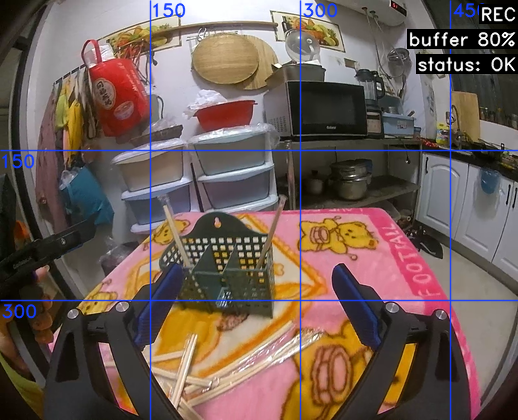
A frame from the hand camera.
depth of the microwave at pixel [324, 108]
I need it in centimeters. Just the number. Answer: 76.4
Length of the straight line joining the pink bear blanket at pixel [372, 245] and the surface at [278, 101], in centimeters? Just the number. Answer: 77.8
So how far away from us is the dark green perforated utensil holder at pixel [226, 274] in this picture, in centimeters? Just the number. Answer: 26.5
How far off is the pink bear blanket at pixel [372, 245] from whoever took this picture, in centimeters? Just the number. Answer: 41.3
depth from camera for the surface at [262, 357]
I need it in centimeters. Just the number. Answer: 22.2
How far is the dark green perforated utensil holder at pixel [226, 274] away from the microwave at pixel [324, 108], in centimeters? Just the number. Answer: 81.6
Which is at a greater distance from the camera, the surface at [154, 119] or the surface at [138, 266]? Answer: surface at [154, 119]
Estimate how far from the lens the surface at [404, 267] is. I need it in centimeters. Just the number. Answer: 32.3
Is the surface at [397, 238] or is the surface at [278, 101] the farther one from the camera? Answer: surface at [278, 101]
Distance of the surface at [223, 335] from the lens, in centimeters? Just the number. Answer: 26.5
